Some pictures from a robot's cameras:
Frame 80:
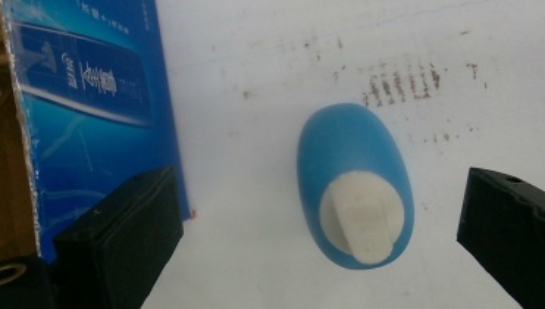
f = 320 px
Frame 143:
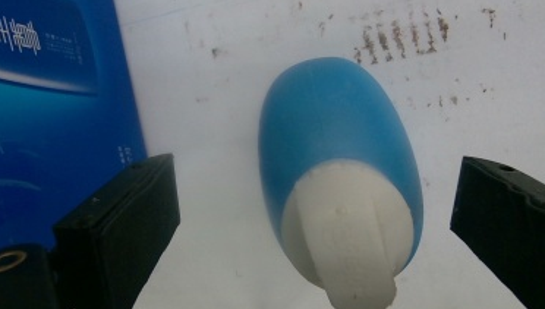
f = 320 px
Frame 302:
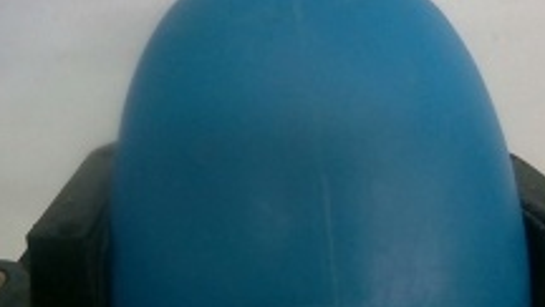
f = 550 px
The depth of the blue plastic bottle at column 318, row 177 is 0.070 metres.
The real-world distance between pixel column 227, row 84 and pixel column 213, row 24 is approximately 0.012 metres.
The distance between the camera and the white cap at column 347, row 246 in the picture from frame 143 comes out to 0.071 metres.
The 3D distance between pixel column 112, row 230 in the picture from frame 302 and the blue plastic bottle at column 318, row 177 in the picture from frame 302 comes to 0.031 metres.
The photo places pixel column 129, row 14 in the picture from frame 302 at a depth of 0.286 metres.
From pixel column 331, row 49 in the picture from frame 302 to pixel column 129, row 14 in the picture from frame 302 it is 0.233 metres.
